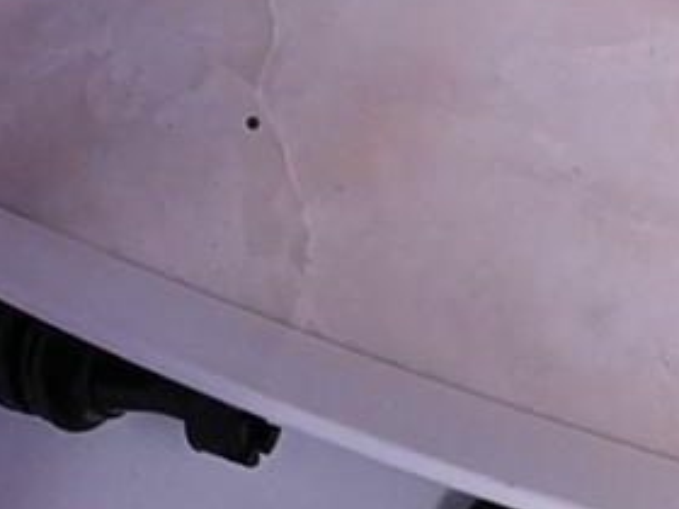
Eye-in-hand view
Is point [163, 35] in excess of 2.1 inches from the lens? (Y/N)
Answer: Y
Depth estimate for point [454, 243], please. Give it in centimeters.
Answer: roughly 10.1 centimeters
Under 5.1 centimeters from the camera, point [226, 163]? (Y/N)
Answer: N
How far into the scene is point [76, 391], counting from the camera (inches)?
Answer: roughly 3.6 inches
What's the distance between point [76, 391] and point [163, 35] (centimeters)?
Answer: roughly 4.6 centimeters
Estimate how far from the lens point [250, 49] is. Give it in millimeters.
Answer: roughly 105 millimeters
